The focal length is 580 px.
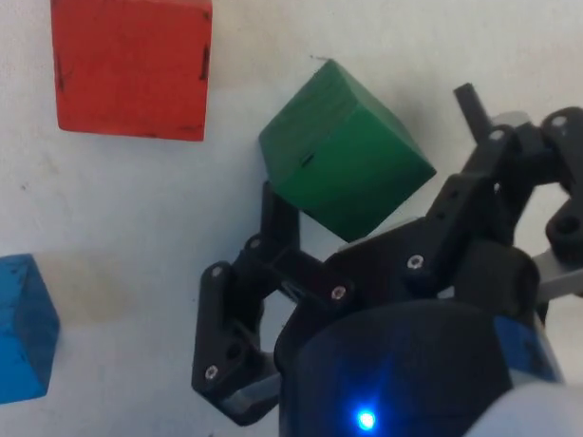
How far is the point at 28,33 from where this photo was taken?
227 millimetres

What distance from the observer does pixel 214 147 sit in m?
0.270

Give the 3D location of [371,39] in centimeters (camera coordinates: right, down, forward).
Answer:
(3.5, -7.8, 25.4)

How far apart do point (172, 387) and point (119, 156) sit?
16.4 cm

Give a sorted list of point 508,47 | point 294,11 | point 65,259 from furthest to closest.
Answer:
point 65,259 > point 508,47 > point 294,11

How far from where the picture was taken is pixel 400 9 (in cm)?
25.0

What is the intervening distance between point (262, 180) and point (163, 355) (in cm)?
13.0

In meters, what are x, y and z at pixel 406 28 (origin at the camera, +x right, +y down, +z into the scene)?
(0.050, -0.083, 0.255)

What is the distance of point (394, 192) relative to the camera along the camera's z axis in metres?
0.241

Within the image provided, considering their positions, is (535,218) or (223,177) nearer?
(223,177)

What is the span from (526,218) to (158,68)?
0.762 ft

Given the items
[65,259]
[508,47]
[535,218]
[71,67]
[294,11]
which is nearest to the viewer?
[71,67]

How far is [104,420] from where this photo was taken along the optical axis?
0.365m

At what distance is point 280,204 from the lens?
232 mm

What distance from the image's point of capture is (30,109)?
0.244 meters

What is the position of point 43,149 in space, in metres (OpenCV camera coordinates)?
(-0.109, -0.030, 0.255)

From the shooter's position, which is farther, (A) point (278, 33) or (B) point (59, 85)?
(A) point (278, 33)

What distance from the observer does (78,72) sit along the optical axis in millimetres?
190

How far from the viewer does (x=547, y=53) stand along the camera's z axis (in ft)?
0.901

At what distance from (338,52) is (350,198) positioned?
6.6 centimetres

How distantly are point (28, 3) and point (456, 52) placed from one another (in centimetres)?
18.0

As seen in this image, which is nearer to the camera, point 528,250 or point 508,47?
point 508,47
